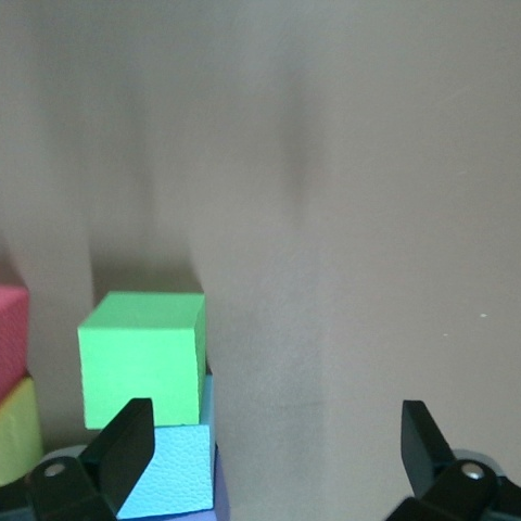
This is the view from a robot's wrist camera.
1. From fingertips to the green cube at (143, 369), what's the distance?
That's about 9.5cm.
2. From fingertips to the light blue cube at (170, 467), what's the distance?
That's about 11.2cm.
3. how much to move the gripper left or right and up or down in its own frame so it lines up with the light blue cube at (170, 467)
Shift 6.6cm left and 5.9cm down.
